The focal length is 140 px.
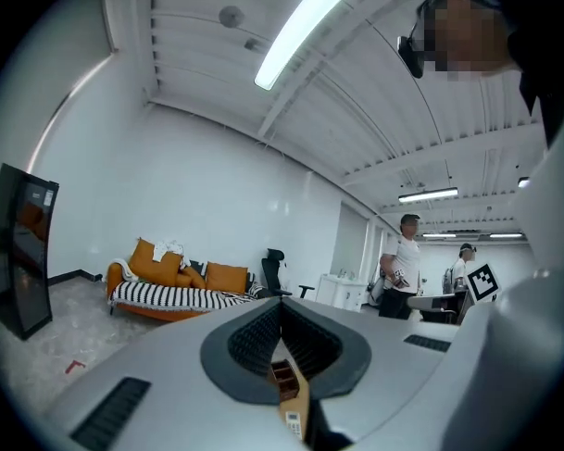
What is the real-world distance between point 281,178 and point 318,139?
0.894 meters

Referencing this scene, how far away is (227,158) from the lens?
75.01 inches

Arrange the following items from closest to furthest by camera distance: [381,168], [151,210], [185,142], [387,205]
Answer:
[151,210] → [185,142] → [381,168] → [387,205]

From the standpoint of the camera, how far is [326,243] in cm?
277.0

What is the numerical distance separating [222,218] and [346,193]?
9.351 ft

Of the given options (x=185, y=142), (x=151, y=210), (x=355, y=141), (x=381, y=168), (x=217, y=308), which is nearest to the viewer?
(x=217, y=308)

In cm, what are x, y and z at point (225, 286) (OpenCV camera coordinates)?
(-69.2, 75.0, 156.4)

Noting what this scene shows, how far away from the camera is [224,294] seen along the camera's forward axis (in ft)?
4.774

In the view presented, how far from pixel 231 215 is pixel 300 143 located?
168.9cm

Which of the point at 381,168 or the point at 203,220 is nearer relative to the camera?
the point at 203,220

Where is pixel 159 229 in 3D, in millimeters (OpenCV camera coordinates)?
(-1538, 37, 1431)

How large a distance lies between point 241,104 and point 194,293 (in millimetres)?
2536

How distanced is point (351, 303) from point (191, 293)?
9.112ft

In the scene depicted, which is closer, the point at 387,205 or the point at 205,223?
the point at 205,223

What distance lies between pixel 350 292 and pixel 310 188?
215.8 cm

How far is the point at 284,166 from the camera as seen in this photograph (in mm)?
2385

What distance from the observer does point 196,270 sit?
1.557m

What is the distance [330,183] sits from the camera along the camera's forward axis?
9.630ft

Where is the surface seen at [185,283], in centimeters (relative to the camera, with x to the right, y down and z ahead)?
(-106.2, 64.2, 129.4)

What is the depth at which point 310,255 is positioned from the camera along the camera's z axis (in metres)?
2.545

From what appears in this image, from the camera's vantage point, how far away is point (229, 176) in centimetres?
191.1

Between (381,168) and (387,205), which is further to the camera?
(387,205)

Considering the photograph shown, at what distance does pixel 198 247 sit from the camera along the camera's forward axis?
1665 mm
